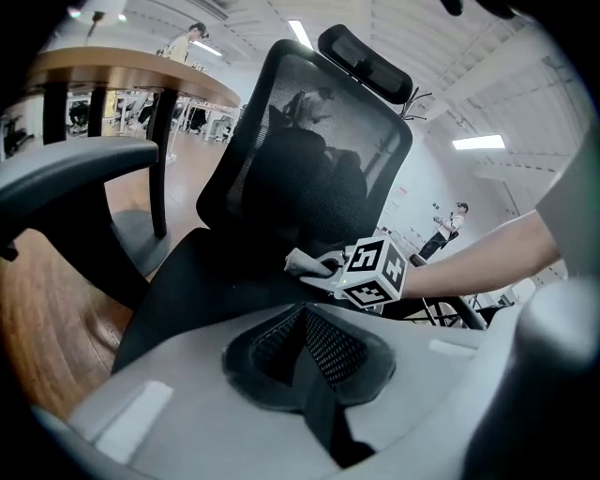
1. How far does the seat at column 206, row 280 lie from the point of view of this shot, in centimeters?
19.4
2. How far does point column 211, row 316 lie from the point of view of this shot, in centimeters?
15.7
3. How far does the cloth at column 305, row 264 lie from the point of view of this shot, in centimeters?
26.8
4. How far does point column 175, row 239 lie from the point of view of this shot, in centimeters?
67.7
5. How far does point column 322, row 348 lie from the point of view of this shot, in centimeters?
8.1
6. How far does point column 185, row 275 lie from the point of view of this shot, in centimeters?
17.8
